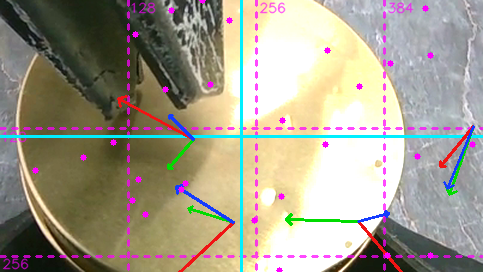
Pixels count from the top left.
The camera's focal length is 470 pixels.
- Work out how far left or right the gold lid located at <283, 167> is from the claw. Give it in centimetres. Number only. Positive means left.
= -1.7
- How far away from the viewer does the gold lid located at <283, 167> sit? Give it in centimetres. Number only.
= 9.1
